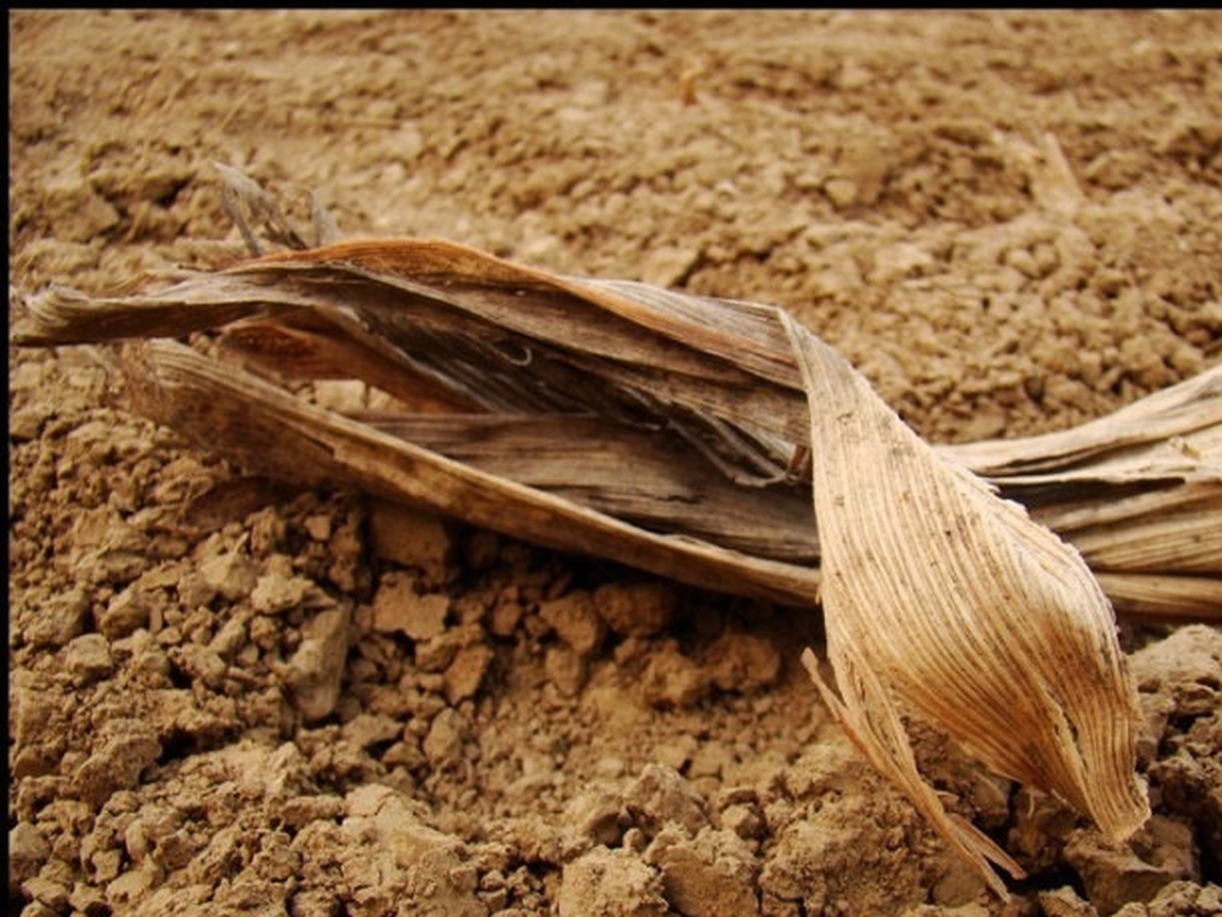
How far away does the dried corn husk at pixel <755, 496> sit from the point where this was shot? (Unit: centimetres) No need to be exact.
36
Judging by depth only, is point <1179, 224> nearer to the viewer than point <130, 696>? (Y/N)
N
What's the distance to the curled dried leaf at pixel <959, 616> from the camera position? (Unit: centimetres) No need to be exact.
30
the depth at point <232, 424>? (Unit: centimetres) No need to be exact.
36
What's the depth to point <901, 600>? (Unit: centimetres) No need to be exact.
31
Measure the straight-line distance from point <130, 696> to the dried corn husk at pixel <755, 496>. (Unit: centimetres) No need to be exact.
12
